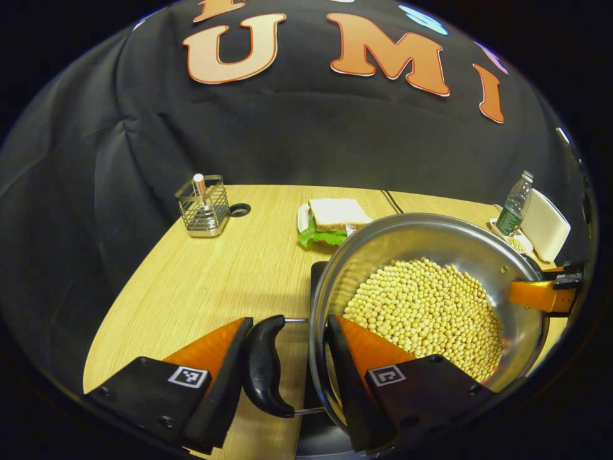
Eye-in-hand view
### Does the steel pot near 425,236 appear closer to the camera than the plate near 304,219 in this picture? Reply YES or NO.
YES

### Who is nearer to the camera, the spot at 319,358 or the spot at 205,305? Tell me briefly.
The spot at 319,358, I think.

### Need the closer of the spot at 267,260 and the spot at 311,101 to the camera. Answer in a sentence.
The spot at 267,260 sits closer.

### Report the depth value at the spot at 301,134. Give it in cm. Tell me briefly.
Around 48.2 cm.

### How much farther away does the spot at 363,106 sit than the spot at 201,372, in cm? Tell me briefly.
Estimated 36.0 cm.

